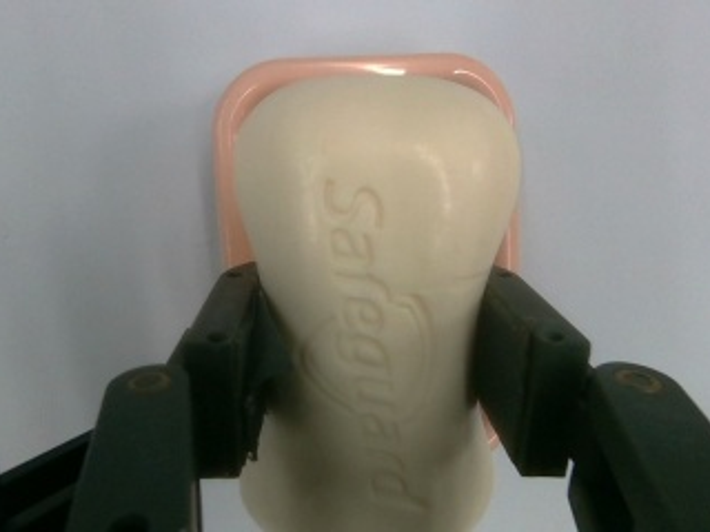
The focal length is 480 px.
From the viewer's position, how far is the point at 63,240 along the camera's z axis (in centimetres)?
14.9

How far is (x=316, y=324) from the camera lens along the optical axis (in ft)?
0.27

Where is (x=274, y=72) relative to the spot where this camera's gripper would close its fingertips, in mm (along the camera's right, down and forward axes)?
(-25, -65, 31)

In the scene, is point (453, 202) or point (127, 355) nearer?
point (453, 202)

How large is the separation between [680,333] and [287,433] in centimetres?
18.6

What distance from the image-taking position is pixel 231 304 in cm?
8.4

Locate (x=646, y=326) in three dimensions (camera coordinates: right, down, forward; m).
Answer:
(0.117, 0.025, 0.202)

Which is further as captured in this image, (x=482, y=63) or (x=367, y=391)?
(x=482, y=63)

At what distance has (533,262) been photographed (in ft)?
0.61

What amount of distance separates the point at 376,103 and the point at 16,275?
13.5 cm

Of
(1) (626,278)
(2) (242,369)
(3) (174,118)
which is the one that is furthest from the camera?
(1) (626,278)

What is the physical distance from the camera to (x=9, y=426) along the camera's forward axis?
15.5 cm

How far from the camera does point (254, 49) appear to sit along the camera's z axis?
0.494 feet

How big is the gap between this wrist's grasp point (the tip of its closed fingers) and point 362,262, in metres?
0.03

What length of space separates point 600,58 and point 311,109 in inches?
5.62

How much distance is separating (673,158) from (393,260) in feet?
0.54

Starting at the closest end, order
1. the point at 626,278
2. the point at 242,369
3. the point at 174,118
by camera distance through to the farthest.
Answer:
the point at 242,369 → the point at 174,118 → the point at 626,278

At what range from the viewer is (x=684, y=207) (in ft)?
0.64

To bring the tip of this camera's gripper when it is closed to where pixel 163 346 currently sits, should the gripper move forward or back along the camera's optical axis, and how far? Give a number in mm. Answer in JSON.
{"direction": "forward", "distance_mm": 49}

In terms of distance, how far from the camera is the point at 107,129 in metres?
0.15

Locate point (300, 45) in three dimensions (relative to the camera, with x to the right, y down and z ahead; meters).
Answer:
(-0.018, -0.071, 0.153)

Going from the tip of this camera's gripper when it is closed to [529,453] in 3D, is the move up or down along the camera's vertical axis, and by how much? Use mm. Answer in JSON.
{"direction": "down", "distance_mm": 23}

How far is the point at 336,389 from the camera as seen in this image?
8.4 centimetres

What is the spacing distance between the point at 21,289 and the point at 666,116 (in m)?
0.23

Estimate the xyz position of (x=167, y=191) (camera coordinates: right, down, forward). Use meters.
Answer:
(-0.061, -0.024, 0.153)

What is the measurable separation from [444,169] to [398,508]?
0.201ft

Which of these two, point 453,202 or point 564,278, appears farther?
point 564,278
